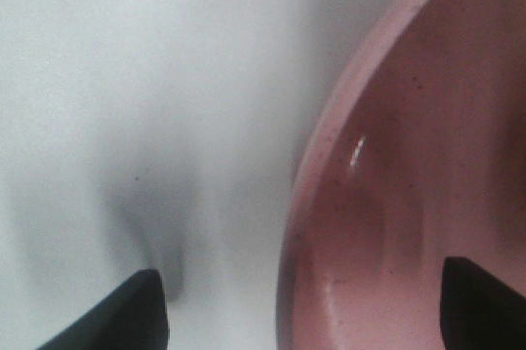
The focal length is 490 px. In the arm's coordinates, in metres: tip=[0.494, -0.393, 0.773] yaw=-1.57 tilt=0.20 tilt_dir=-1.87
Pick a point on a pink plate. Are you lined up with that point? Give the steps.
Pink plate: pixel (440, 150)
Where the gripper would land: (282, 259)
Error right in the picture ≈ 0.039 m
Error up in the picture ≈ 0.033 m
Picture right, in the arm's axes = (cos(yaw), sin(yaw)) = (cos(-1.57), sin(-1.57)) = (0.001, -1.000)
Picture up, in the arm's axes = (-sin(yaw), cos(yaw)) = (1.000, 0.001)
Move = error right · picture right + error up · picture up = 0.039 · (0.001, -1.000) + 0.033 · (1.000, 0.001) = (0.033, -0.039) m
New position = tip + move = (0.494, -0.393) + (0.033, -0.039) = (0.527, -0.432) m
Distance to move = √(0.033² + (-0.039)²) = 0.051 m
Lined up (within 0.02 m)? 0.051 ≥ 0.02, so no
